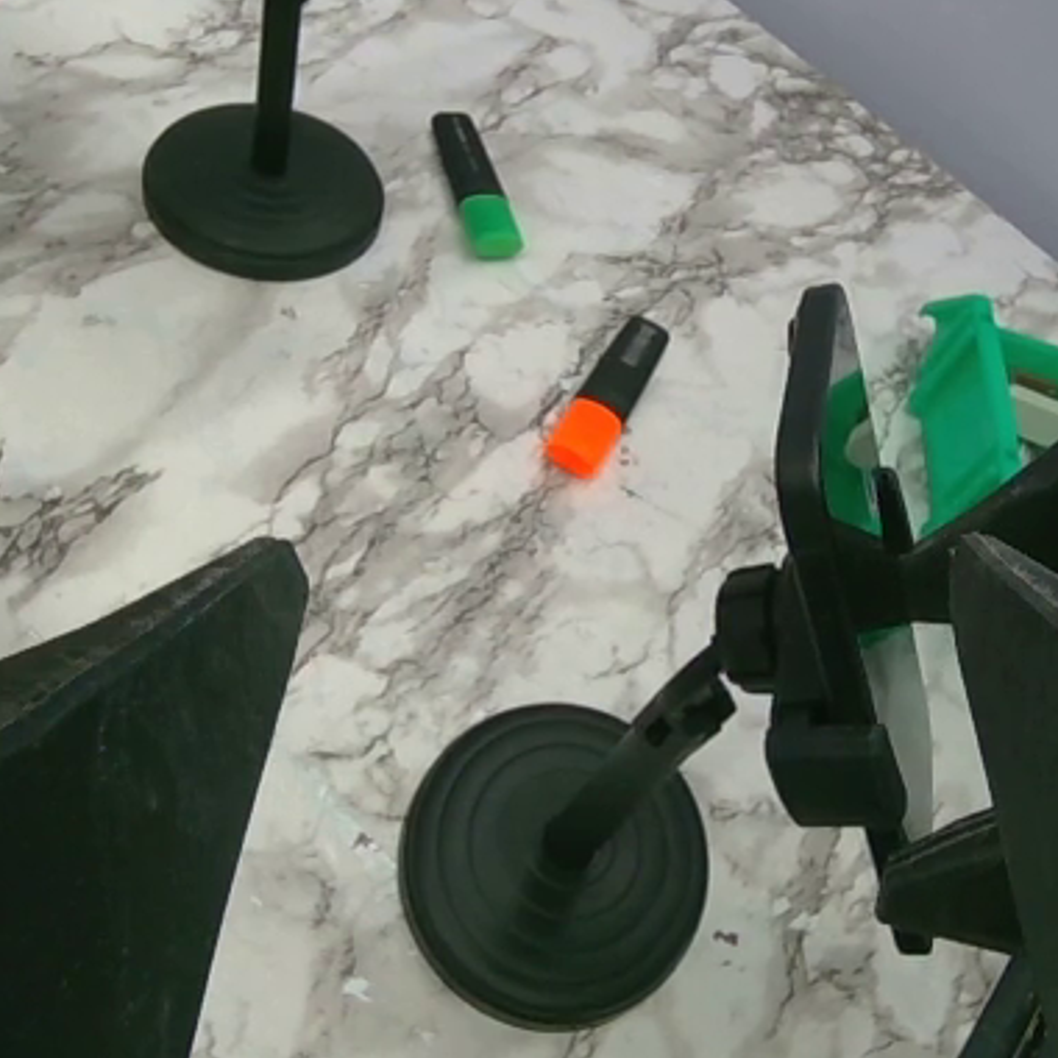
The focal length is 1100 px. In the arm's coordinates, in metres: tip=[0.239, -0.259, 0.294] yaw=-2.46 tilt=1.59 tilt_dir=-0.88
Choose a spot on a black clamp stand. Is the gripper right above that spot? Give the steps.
Black clamp stand: pixel (260, 190)
Where the gripper would land: (378, 1027)
Error right in the picture ~ -0.121 m
Error up in the picture ~ 0.343 m
Picture right, in the arm's axes = (cos(yaw), sin(yaw)) = (cos(-2.46), sin(-2.46)) = (-0.777, -0.630)
Picture up, in the arm's axes = (-sin(yaw), cos(yaw)) = (0.630, -0.777)
Move = error right * picture right + error up * picture up = -0.121 * (-0.777, -0.630) + 0.343 * (0.630, -0.777) = (0.310, -0.190) m
Target = tip + move = (0.239, -0.259) + (0.310, -0.190) = (0.549, -0.449) m
Distance to move = sqrt(0.310**2 + (-0.190)**2) = 0.364 m
Lined up (within 0.02 m)? 0.364 >= 0.02, so no
